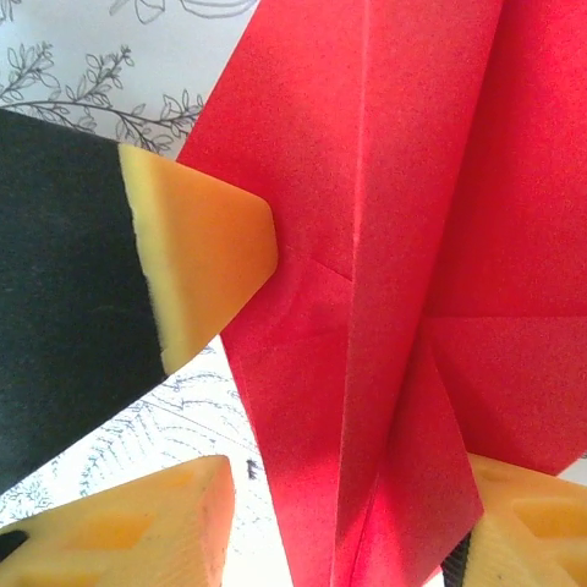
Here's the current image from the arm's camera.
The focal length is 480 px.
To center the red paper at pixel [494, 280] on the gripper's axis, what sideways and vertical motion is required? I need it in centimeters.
right 3.1cm, up 3.5cm
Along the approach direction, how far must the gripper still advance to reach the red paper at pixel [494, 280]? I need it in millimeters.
about 14mm
